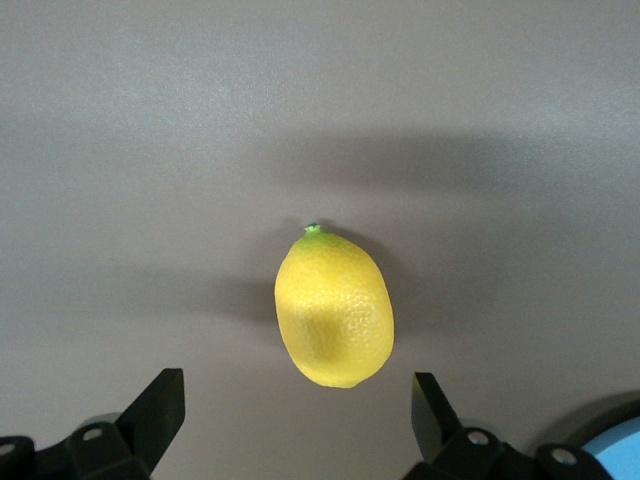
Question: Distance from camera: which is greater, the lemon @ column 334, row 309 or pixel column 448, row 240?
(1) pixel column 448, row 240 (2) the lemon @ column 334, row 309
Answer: (1)

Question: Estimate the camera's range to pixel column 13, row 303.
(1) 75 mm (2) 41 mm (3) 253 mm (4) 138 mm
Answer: (3)

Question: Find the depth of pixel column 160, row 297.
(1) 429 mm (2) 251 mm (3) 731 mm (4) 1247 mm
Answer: (2)

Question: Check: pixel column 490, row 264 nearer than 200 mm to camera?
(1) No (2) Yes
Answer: (1)

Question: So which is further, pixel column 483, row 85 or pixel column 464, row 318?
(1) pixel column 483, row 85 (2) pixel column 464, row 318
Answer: (2)

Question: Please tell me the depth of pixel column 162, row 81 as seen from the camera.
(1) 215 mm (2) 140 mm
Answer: (1)

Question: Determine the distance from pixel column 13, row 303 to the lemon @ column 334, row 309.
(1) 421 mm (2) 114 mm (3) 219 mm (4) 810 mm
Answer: (3)

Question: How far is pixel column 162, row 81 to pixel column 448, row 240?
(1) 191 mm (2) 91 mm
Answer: (1)

